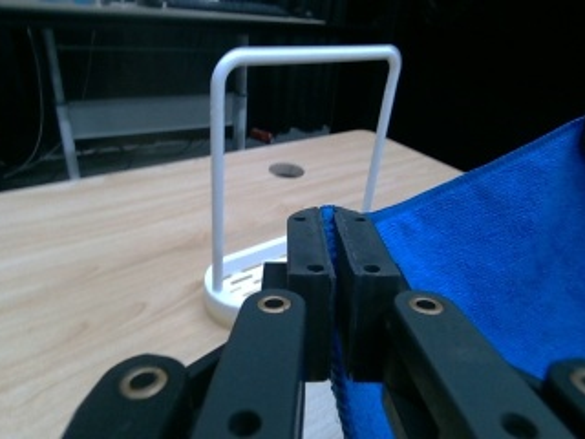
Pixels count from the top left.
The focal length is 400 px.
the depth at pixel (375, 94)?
Estimated at 156.2cm.
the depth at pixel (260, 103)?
Estimated at 237.7cm.
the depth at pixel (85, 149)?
Estimated at 197.9cm.
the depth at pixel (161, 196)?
Estimated at 45.5cm.
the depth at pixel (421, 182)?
Estimated at 57.6cm.
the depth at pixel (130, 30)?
Estimated at 96.5cm.
